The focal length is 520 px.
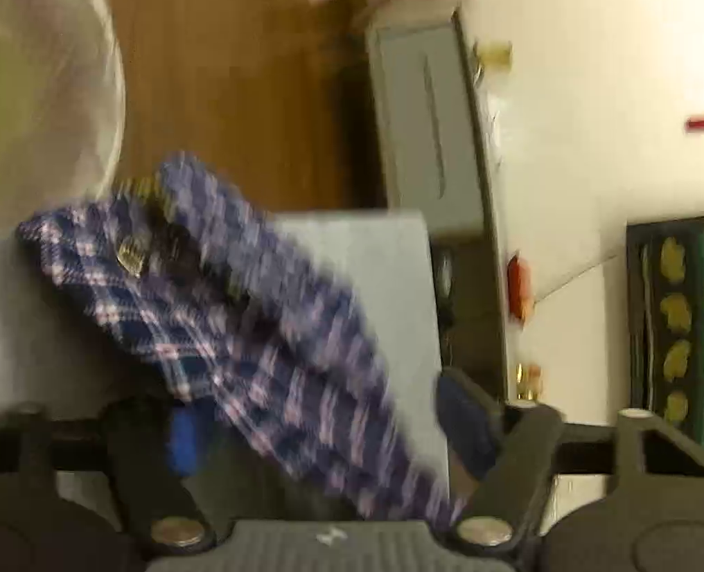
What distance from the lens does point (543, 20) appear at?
151.1 cm

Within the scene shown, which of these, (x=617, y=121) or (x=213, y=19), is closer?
(x=213, y=19)

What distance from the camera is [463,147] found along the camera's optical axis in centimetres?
133.3

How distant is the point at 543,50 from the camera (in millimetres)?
1524

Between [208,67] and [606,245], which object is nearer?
[208,67]

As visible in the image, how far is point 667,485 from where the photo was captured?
64mm

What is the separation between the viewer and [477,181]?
4.351 feet

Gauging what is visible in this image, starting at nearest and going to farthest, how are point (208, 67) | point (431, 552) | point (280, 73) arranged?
point (431, 552), point (208, 67), point (280, 73)

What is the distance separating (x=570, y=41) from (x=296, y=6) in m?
0.92

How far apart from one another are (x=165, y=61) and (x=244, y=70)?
0.27 m

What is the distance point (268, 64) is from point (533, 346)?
3.888 ft

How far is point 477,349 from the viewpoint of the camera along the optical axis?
1.53 metres

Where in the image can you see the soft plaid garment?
(219, 302)

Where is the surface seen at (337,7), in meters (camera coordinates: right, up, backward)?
(-0.046, 0.950, -1.585)

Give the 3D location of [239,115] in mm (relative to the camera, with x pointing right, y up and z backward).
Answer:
(-258, 388, -1119)

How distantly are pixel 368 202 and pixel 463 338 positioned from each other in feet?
1.69

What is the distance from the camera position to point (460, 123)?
1.33m

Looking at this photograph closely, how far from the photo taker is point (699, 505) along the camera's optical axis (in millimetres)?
58
